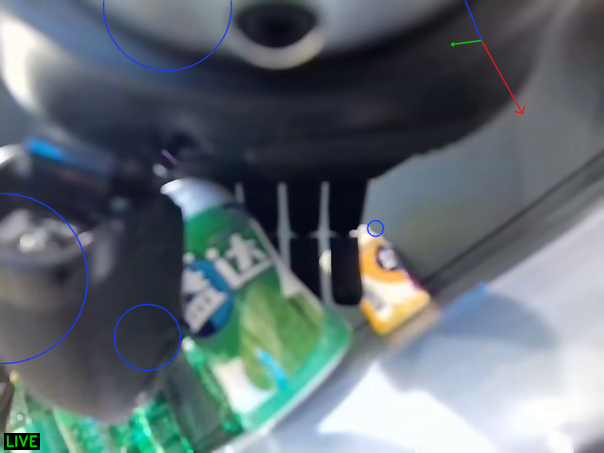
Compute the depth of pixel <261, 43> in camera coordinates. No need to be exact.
0.04 m
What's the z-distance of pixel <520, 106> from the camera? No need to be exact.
0.25 m
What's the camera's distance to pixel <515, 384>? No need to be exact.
0.12 m
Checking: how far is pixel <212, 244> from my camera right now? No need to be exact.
0.08 m
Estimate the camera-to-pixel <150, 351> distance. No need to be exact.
0.06 m
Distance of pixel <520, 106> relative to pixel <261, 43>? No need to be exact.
0.30 m
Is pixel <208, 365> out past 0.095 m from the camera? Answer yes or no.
no
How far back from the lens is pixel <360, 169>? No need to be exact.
0.07 m
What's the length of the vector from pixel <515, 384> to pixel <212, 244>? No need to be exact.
0.14 m
